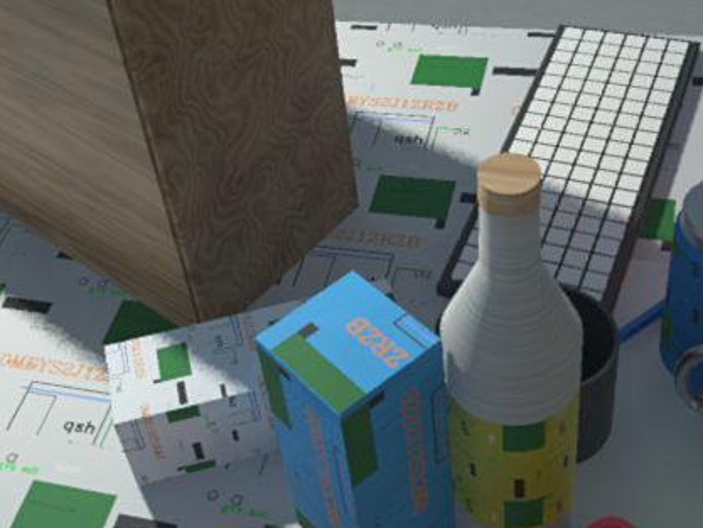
Which one is deeper in the image, the spot at (476, 279) or the spot at (322, 206)?
Answer: spot at (322, 206)
What's the range from the camera to the spot at (228, 449), in centimeters?
Answer: 82
So how far away from us is the spot at (599, 142) in this picture, in centimeters?
Answer: 100
Along the viewing direction, how far away is the keyboard at (592, 152), in centimeters?
Answer: 100
Give the depth of the spot at (68, 255) relative to the camera. (in centimeters)
Answer: 99
